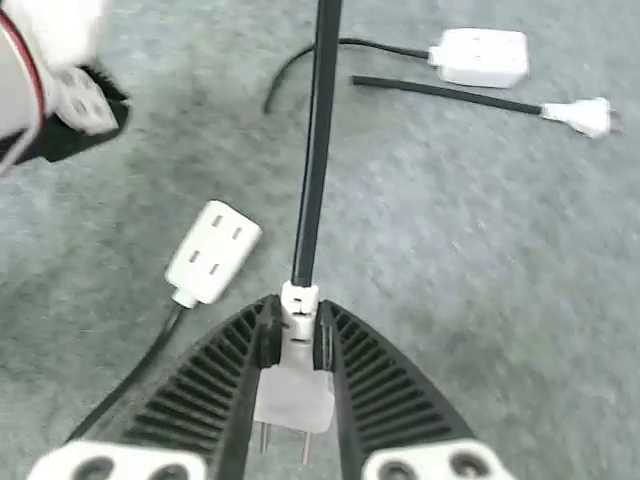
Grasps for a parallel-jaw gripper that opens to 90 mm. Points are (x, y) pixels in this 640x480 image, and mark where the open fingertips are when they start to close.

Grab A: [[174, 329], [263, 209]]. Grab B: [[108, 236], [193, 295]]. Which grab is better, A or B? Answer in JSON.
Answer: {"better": "A", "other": "finger_hits_object"}

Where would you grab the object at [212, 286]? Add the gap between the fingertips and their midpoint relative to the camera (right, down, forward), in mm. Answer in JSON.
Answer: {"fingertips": [[170, 236], [253, 286]], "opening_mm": 53, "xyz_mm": [-65, 12, 247]}

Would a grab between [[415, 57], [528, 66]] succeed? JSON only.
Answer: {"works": true}

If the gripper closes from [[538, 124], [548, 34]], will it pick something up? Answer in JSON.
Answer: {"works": false, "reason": "misses"}

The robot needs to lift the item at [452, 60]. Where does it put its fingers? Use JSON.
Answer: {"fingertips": [[470, 27], [474, 97]]}

